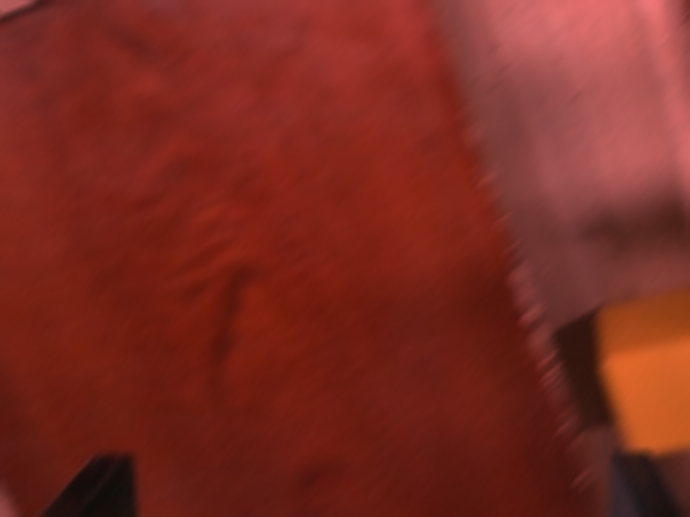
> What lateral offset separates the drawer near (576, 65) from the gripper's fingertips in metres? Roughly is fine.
Right: 0.07 metres.
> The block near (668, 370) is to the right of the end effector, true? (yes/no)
Yes.
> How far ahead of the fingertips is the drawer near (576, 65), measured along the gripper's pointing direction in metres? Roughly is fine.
About 0.18 metres.
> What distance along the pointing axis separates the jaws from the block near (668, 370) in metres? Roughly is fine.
About 0.15 metres.
